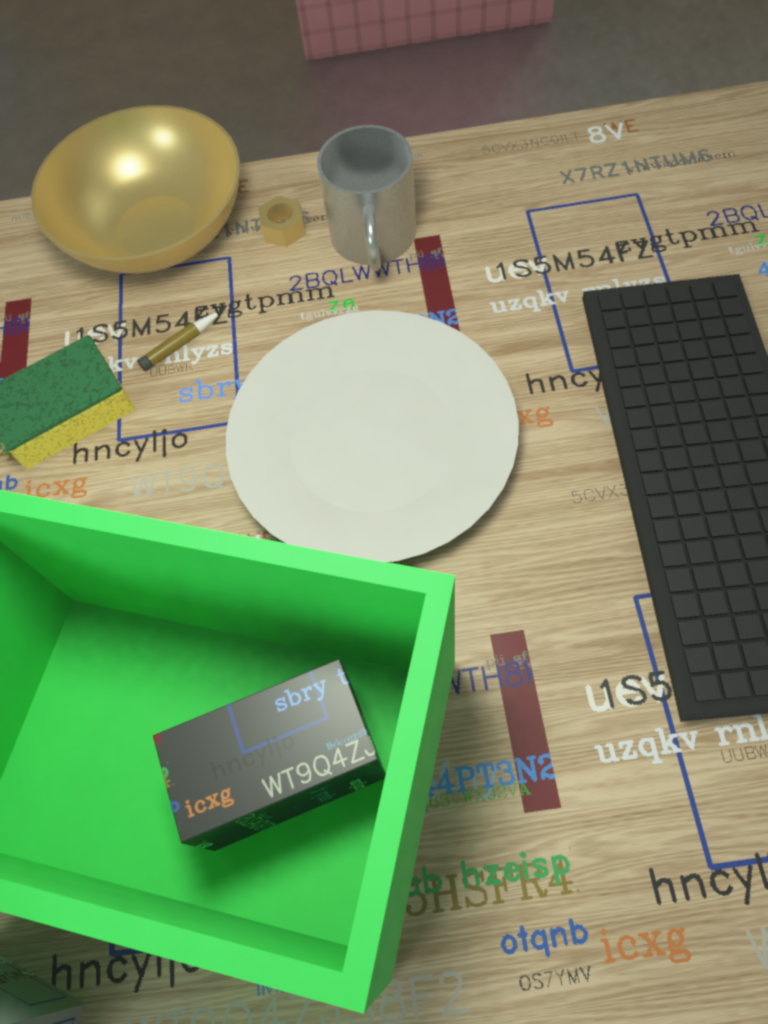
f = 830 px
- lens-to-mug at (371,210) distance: 67.3cm
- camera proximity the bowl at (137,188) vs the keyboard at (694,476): the keyboard
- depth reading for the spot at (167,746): 49.3cm
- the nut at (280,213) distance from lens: 76.6cm
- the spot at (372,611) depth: 47.4cm
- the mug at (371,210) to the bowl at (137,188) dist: 26.7cm
